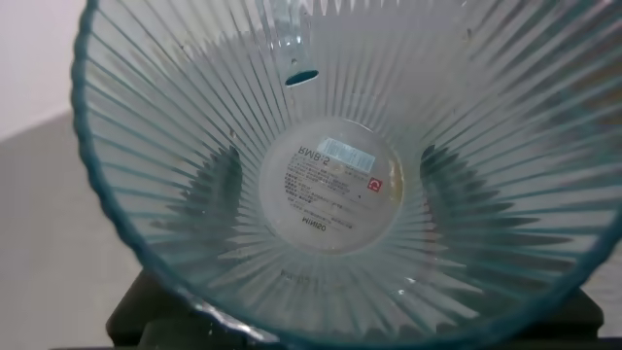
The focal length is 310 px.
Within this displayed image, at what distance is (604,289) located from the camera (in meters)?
0.23

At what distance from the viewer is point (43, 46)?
1.649ft

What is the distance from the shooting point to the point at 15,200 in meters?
0.68

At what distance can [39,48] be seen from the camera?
0.51 metres
